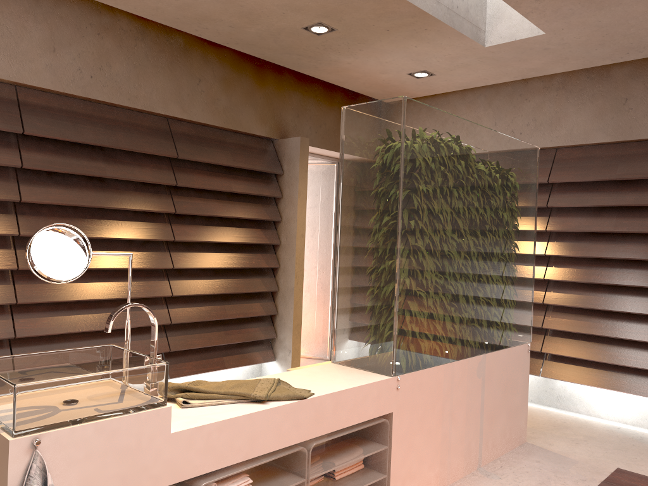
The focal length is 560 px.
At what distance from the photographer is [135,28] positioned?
12.0 feet

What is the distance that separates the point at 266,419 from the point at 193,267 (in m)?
2.24

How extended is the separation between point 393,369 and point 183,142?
2357 mm

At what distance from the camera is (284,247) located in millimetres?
4524

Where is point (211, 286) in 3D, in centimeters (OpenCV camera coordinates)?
(-82, 32, 409)

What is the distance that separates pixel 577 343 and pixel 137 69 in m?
3.71

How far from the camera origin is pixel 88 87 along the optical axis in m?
3.44

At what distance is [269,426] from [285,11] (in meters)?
2.39

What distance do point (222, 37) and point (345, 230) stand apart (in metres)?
1.89

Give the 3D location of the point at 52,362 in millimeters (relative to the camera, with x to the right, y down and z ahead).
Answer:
(-817, 359, 1687)

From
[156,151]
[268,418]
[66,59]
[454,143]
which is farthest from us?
[156,151]

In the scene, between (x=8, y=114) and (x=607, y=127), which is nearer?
(x=8, y=114)

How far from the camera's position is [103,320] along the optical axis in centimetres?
350

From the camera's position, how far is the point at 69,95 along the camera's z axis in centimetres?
340

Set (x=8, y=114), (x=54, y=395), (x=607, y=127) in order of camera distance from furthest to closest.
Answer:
(x=607, y=127) > (x=8, y=114) > (x=54, y=395)

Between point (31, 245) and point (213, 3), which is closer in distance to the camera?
point (31, 245)

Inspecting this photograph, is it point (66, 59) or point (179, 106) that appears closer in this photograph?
point (66, 59)

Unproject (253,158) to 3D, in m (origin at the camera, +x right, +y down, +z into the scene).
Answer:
(-0.55, -0.66, 4.37)

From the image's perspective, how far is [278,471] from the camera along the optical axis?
2080mm

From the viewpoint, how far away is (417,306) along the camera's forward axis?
8.24ft

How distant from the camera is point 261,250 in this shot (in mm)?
4492

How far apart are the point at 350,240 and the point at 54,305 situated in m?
1.93

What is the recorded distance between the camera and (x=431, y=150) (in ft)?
8.39
